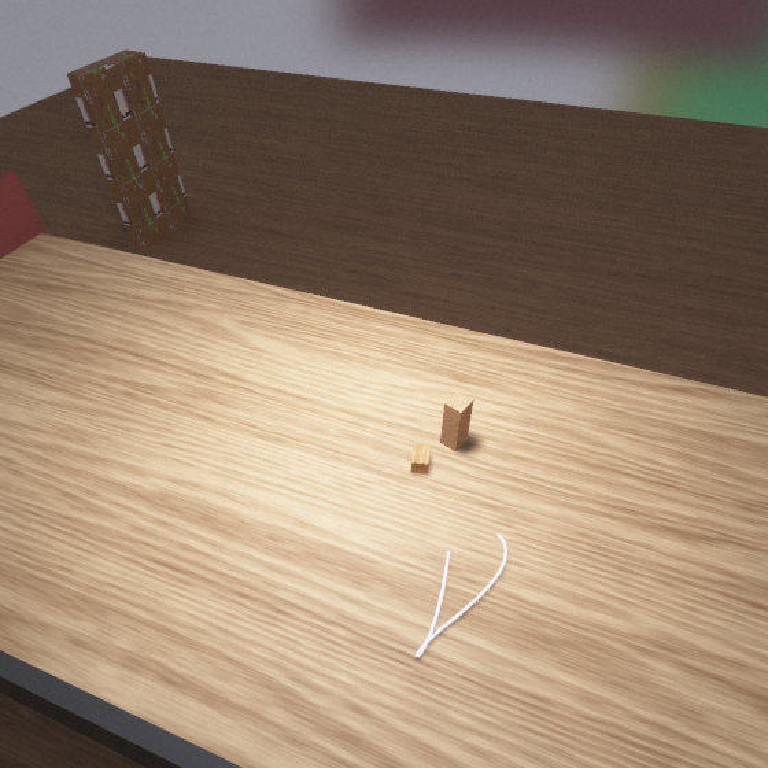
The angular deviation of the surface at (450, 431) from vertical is 1°.
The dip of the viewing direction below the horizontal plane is 46°.
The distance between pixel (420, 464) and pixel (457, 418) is 3.8in.
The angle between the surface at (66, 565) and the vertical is 90°.
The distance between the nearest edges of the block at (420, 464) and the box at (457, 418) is 1.3in.
